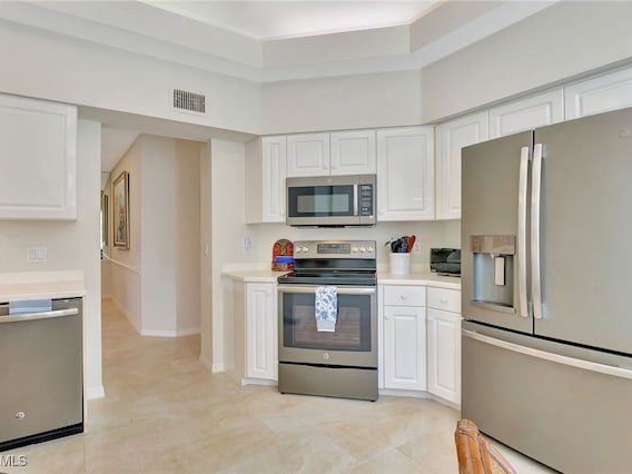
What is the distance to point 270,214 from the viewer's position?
339cm

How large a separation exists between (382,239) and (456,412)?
153 cm

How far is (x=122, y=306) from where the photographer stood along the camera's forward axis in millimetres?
5911

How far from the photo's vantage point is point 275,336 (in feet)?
9.76

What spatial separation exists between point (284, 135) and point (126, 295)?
154 inches

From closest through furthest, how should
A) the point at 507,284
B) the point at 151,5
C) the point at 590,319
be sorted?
the point at 590,319
the point at 507,284
the point at 151,5

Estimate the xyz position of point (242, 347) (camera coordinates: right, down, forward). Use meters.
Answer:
(-0.62, 0.93, 3.08)

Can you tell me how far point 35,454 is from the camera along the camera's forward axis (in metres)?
2.06

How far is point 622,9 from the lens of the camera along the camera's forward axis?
1.89 meters

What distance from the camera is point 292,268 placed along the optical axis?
138 inches

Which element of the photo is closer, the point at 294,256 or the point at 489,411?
the point at 489,411

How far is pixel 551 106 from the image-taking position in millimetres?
2283

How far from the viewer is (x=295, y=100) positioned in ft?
10.7

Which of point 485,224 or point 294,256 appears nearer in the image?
point 485,224

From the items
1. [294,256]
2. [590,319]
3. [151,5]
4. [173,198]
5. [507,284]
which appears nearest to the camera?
[590,319]

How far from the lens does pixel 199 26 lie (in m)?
2.69

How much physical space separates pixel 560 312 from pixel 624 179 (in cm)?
66

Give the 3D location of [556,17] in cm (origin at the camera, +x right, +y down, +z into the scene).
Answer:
(137, -125, 215)

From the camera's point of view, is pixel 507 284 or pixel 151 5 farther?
pixel 151 5

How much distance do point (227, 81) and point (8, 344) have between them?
242 centimetres

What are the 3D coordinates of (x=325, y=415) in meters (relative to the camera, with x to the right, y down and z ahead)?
(0.06, 1.24, 2.57)

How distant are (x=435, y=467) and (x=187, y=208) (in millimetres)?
3944

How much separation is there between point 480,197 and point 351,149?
51.8 inches
